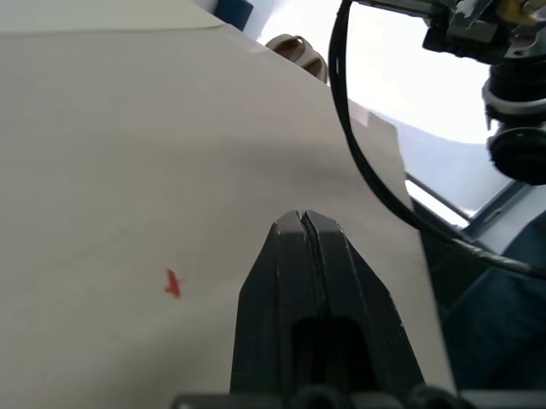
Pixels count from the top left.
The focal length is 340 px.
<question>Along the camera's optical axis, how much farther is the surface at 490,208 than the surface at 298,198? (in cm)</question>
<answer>Approx. 91.8 centimetres.</answer>
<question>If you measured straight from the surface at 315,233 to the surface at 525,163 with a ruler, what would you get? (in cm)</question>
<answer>Approx. 32.5 centimetres.</answer>
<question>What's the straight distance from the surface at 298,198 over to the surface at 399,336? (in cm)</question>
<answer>Approx. 22.8 centimetres.</answer>
